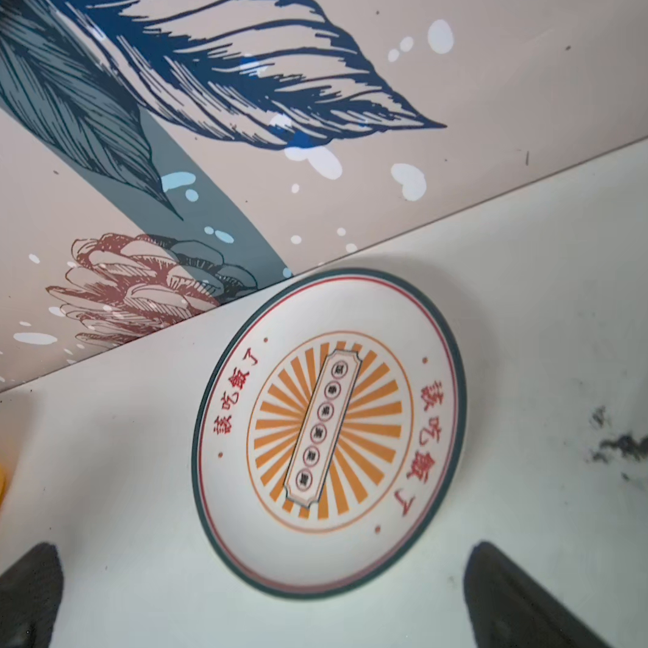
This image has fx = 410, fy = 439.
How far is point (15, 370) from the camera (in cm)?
61.9
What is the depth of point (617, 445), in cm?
15.8
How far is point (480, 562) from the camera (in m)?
0.09
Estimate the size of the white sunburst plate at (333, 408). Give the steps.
Real span ≈ 17.4 cm
Opposite edges: (260, 588), (397, 278)
Span in pixels = √((397 − 260)² + (588 − 278)²) = 339 px
